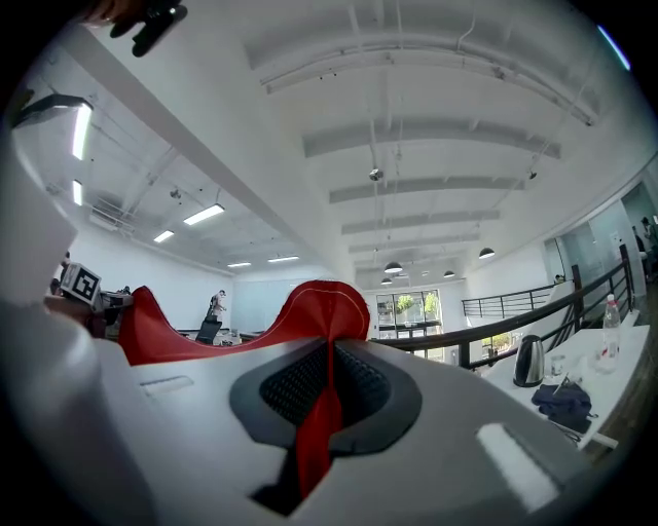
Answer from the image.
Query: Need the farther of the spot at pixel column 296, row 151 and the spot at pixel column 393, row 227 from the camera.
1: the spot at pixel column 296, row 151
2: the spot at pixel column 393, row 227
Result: 2: the spot at pixel column 393, row 227
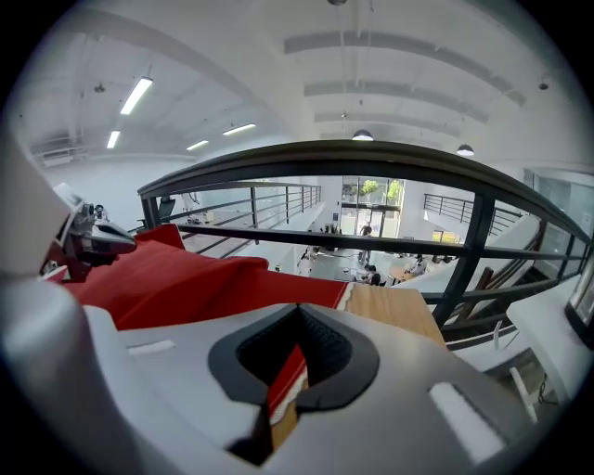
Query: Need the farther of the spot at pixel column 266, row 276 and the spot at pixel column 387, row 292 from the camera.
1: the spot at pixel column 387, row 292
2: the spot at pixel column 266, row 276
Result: 2: the spot at pixel column 266, row 276
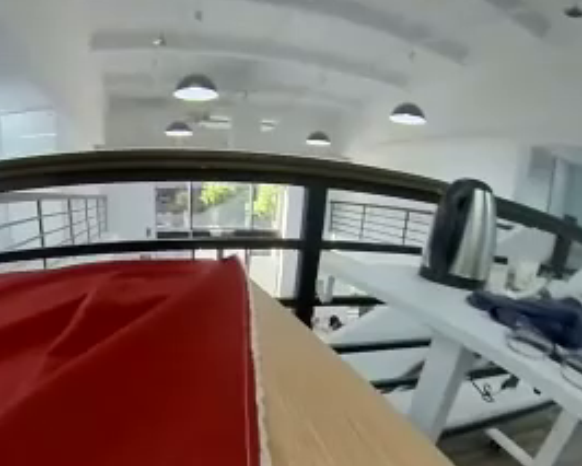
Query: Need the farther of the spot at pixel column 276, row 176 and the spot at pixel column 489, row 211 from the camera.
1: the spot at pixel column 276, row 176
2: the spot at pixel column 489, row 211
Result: 1: the spot at pixel column 276, row 176
